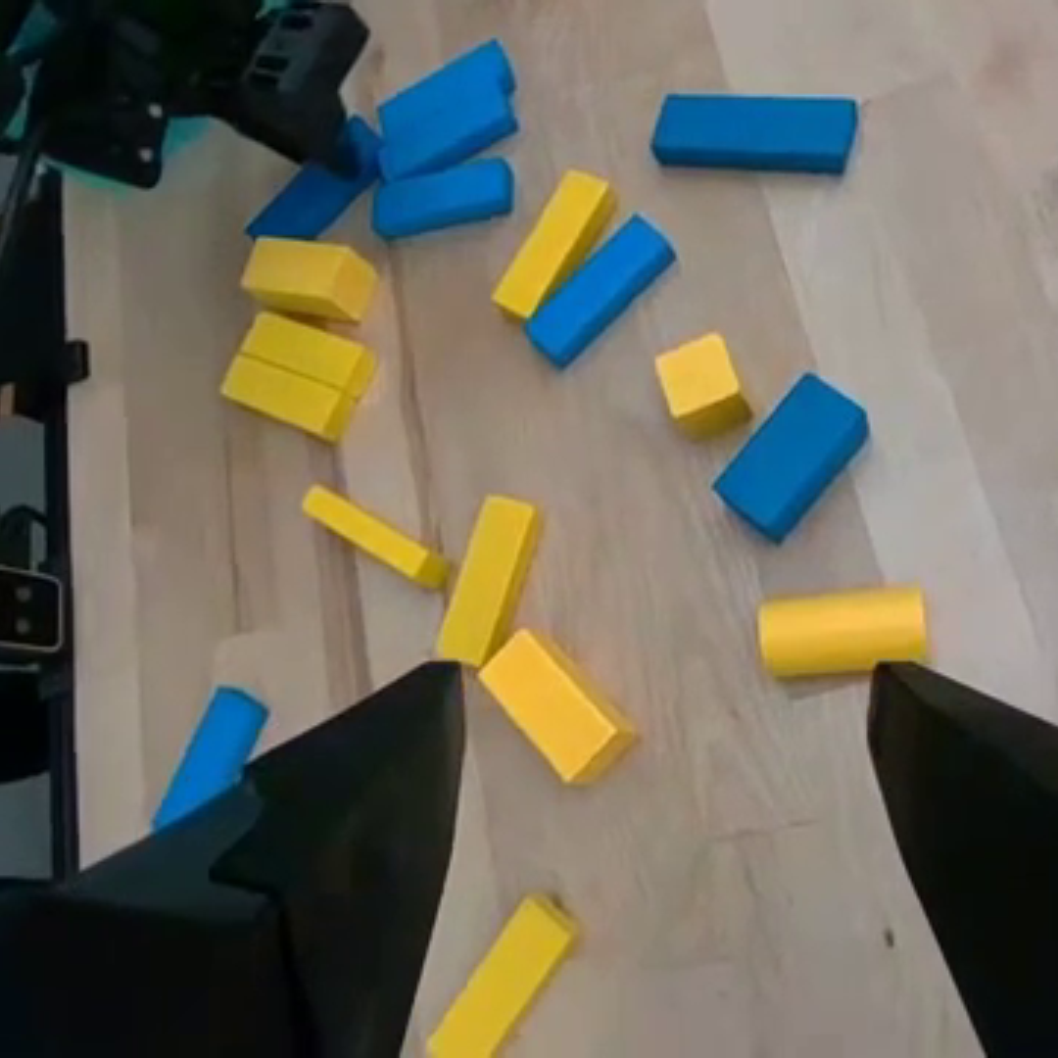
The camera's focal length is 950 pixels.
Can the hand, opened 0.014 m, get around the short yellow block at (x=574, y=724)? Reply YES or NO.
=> NO
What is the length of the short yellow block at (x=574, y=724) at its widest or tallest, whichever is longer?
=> approximately 0.064 m
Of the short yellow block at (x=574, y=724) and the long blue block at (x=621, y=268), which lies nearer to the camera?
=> the short yellow block
